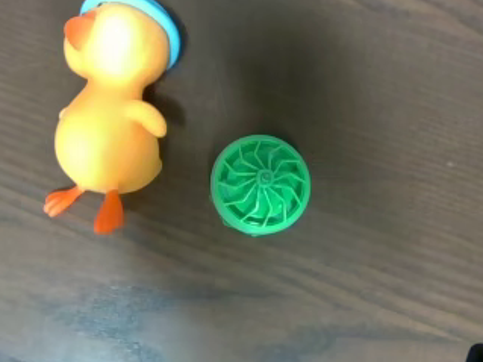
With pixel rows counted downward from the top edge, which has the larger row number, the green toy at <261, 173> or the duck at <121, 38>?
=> the green toy
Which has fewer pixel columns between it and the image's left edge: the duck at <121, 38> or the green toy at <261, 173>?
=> the duck
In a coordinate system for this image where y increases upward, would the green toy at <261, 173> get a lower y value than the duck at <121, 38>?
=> yes
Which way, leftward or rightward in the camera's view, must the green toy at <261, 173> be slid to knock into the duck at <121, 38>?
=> leftward
